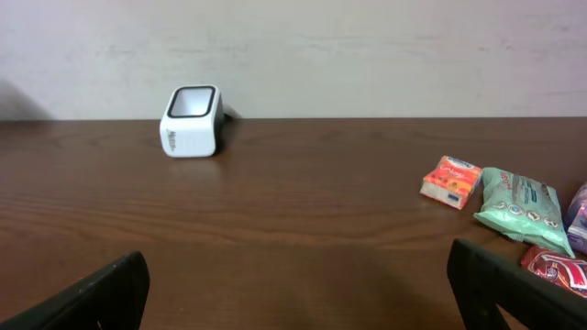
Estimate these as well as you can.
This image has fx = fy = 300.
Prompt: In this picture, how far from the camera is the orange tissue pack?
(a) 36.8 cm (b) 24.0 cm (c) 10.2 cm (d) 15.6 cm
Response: a

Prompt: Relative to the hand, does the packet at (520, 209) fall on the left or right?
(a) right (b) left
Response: a

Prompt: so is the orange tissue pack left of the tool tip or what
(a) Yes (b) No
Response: b

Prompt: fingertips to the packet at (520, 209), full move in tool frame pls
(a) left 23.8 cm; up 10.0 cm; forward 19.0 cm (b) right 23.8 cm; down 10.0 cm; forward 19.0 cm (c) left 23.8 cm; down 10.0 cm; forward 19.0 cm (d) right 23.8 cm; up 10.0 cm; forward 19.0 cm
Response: b

